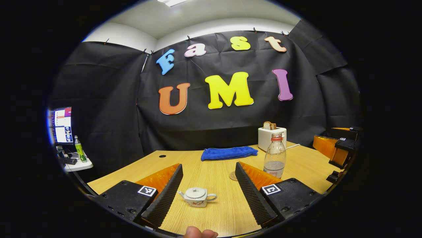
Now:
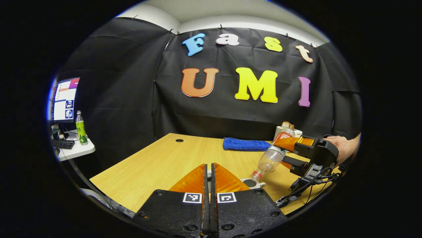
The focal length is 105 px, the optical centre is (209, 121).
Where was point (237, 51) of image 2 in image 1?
[205, 60]
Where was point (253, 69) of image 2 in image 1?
[222, 74]
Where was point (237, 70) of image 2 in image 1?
[206, 79]
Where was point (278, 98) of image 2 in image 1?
[253, 98]
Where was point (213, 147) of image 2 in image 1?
[191, 159]
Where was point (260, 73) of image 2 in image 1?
[230, 77]
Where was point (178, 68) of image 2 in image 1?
[155, 89]
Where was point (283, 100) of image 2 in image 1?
[260, 99]
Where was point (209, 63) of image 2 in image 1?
[181, 79]
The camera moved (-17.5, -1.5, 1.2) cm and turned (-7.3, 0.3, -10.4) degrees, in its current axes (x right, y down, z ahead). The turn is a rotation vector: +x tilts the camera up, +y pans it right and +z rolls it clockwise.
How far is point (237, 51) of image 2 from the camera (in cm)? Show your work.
In image 1: (205, 60)
Lens distortion: too large to triangulate
Depth ~ 73.0 cm
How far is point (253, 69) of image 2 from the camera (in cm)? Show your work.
In image 1: (222, 74)
Lens distortion: too large to triangulate
Depth ~ 71.3 cm
